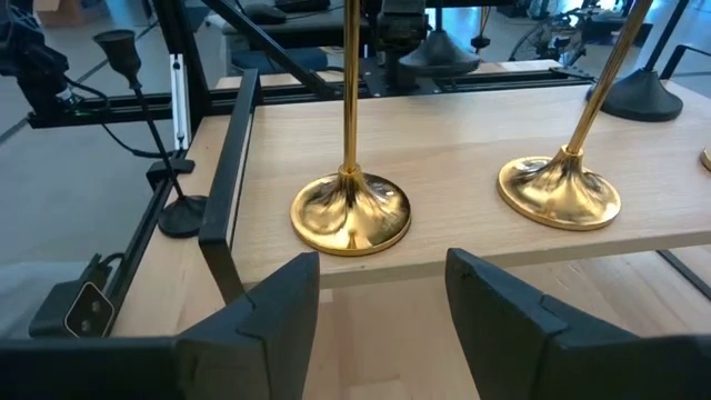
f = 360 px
Relative to the jaws and in their own frame, the black stem seen at <137, 89> is 20.1 centimetres left, 3.9 centimetres up and 23.5 centimetres forward.
Measured against the claw, the black candlestick seen at <181, 216> lies left.
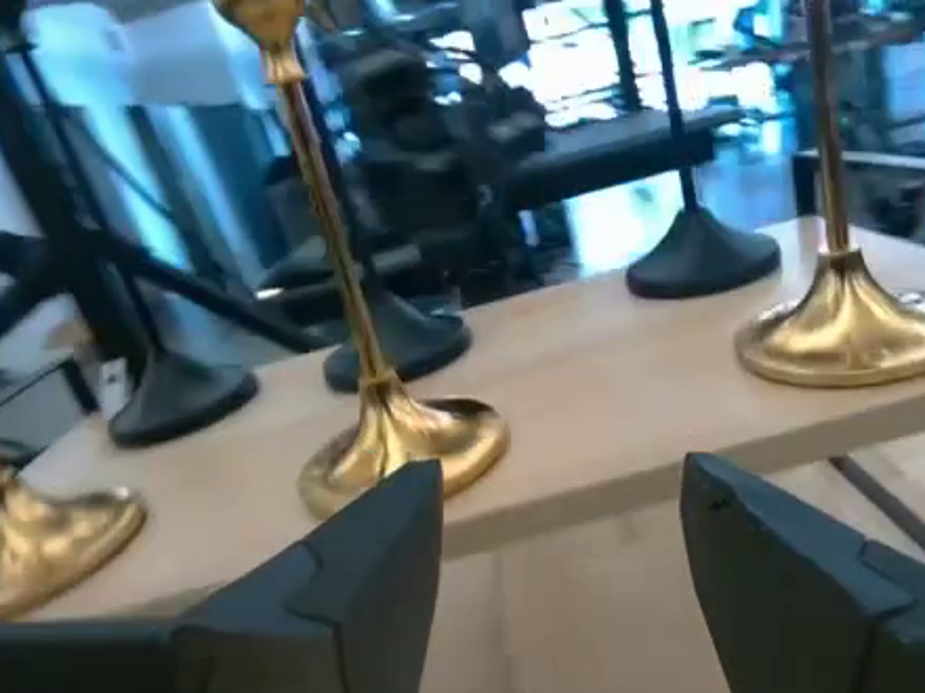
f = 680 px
Measured against the claw, the black candlestick seen at <709, 257> lies right.
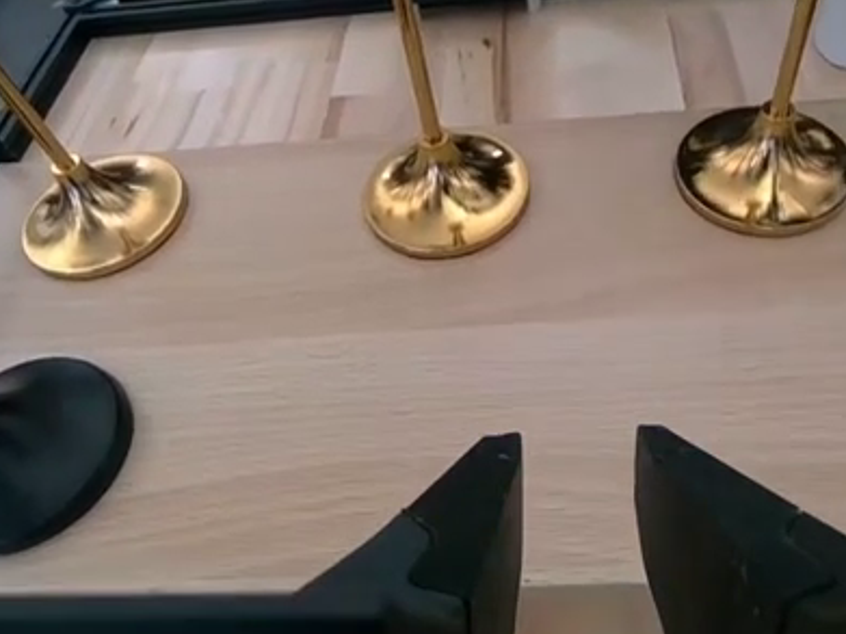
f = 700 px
Measured against the claw, the black candlestick seen at <24, 448> lies left.
